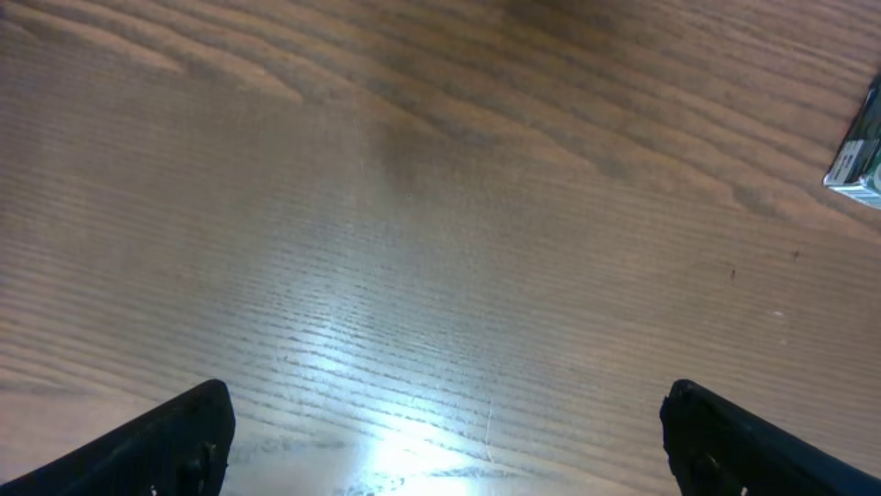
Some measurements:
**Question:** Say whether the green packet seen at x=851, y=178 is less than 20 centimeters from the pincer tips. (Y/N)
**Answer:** N

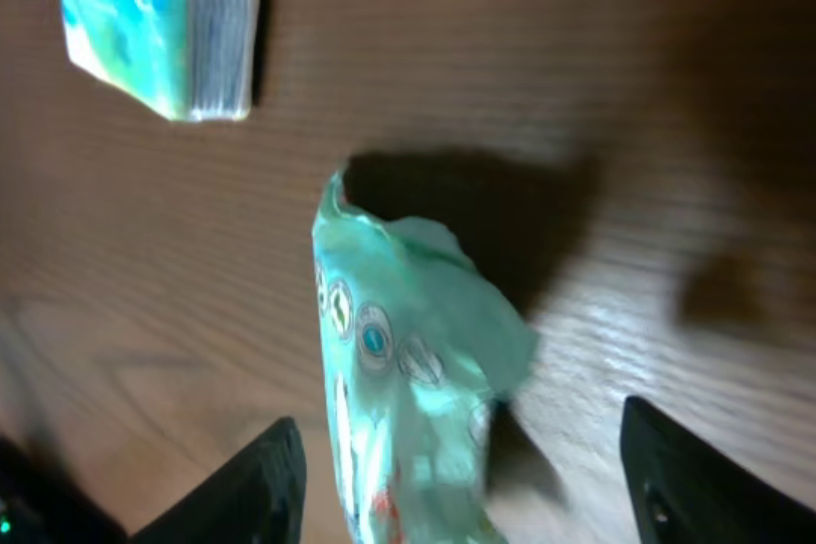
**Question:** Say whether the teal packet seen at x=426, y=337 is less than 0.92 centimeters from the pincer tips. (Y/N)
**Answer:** N

